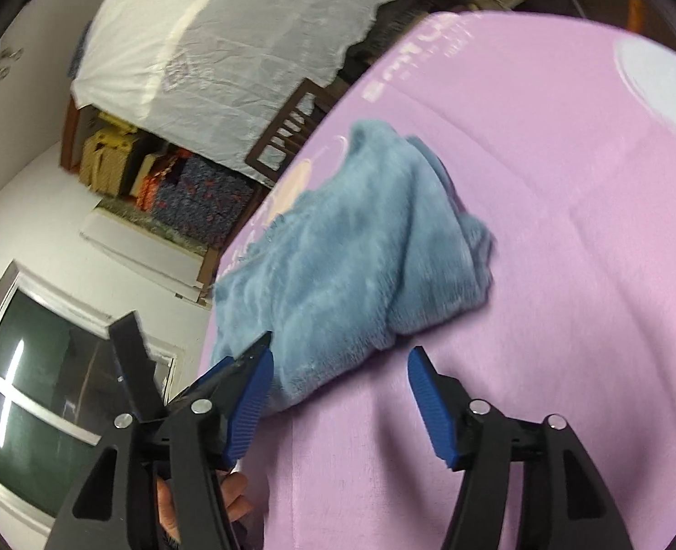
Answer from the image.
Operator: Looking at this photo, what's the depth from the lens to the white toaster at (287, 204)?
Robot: Not in this picture
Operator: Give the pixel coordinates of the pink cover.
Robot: (571, 257)
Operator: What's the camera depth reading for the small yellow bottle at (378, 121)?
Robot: Small yellow bottle not found
